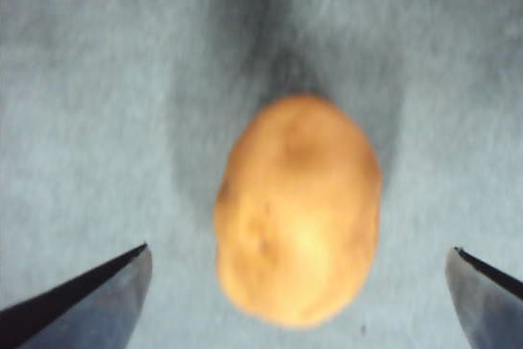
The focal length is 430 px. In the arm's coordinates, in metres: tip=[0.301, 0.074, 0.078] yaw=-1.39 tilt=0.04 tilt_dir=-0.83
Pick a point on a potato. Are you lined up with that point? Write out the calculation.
Potato: at (299, 222)
Spot straight below the gripper: (305, 244)
Offset right in the image ~ -0.002 m
Offset up in the image ~ 0.007 m
Image right, in the arm's axes = (cos(yaw), sin(yaw)) = (cos(-1.39), sin(-1.39)) = (0.180, -0.984)
Image up, in the arm's axes = (-sin(yaw), cos(yaw)) = (0.984, 0.180)
Move = offset right * image right + offset up * image up = -0.002 * (0.180, -0.984) + 0.007 * (0.984, 0.180) = (0.007, 0.003) m
Goal = tip + move = (0.301, 0.074) + (0.007, 0.003) = (0.308, 0.077) m
Length of the move = sqrt(0.007**2 + 0.003**2) = 0.008 m
Lined up (within 0.02 m)? 0.008 < 0.02, so yes
